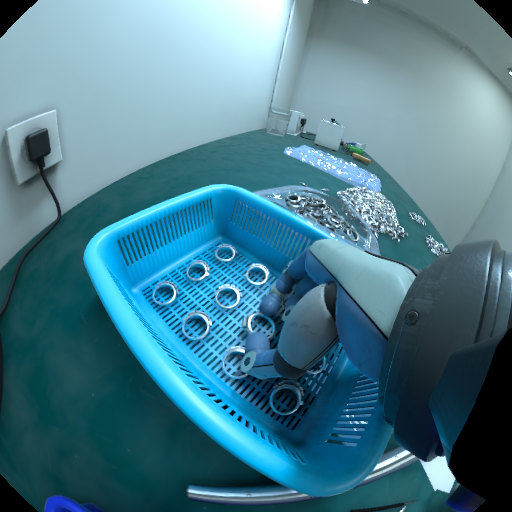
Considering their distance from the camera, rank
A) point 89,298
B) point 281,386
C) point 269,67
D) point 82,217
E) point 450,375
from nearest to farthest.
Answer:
point 450,375
point 281,386
point 89,298
point 82,217
point 269,67

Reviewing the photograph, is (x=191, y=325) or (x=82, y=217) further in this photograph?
(x=82, y=217)

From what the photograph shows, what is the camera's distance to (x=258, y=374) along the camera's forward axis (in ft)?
0.32

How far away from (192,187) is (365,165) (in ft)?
2.82

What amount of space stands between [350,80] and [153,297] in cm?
233.8

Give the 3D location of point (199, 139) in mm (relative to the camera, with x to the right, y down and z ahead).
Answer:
(-183, -378, 565)

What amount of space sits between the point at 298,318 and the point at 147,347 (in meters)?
0.07

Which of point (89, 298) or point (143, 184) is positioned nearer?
point (89, 298)

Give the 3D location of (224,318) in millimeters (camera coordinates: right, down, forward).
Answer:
(-24, 48, 150)

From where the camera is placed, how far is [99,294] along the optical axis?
86 mm

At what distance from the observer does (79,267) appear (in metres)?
0.15

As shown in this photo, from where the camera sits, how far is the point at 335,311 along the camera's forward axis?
7.0cm

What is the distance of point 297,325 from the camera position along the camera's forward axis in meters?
0.08

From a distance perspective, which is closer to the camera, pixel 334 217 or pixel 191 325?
pixel 191 325

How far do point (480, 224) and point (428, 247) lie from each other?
2.79 metres

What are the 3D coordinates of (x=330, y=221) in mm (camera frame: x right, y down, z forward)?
(104, -48, 267)

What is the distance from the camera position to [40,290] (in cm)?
12.0

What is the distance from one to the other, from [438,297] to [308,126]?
2.27 m

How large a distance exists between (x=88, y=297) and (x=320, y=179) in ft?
1.61

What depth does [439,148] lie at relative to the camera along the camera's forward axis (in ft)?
4.35

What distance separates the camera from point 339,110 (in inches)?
61.18

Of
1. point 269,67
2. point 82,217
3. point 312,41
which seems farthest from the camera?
point 312,41

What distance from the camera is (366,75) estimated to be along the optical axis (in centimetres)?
120.3
